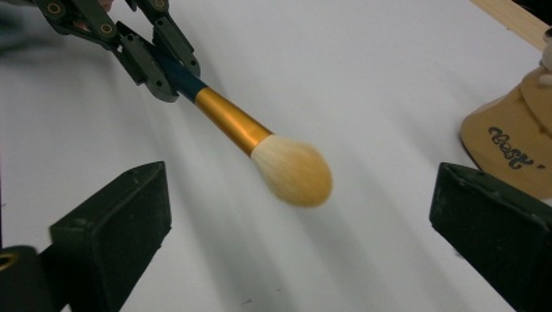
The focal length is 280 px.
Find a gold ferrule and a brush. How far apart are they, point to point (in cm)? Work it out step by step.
Gold ferrule: at (240, 126), depth ≈ 12.9 cm
Brush: at (288, 160), depth ≈ 11.5 cm
Offset in the image plane ≈ 2.6 cm
Depth offset = 12.9 - 11.5 = 1.4 cm
Total distance = sqrt(offset in the image plane^2 + depth offset^2) = sqrt(2.6^2 + 1.4^2) = 3.0 cm
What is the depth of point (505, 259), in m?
0.068
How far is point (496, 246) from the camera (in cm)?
6.9
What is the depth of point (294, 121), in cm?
23.2
